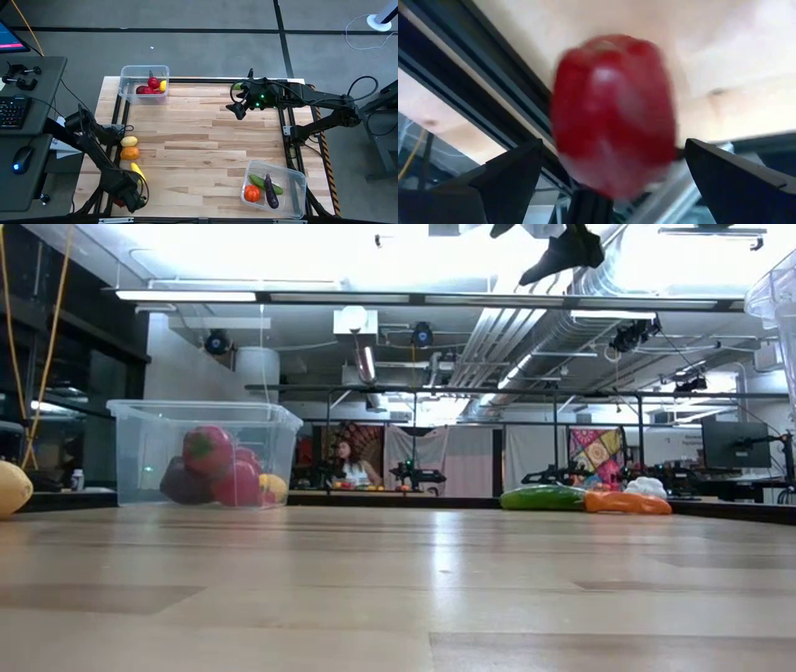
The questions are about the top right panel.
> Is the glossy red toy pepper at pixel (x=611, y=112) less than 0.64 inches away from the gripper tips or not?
no
